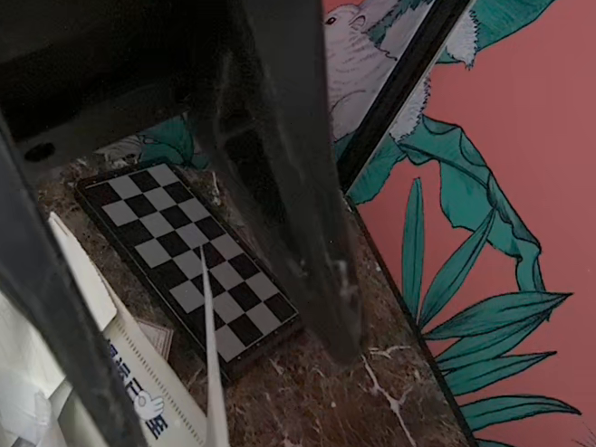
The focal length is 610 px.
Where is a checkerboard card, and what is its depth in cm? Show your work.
Location: (157, 221)
Edges: (117, 173), (263, 345)
Span in the image = sqrt((263 - 117)**2 + (345 - 173)**2) = 226 px
True span ~ 26.4 cm
Depth = focal length * true span / span in the image = 610 * 26.4 / 226 = 71.3 cm
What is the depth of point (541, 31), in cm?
72.4
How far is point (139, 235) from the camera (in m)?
0.696
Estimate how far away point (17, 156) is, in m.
0.101
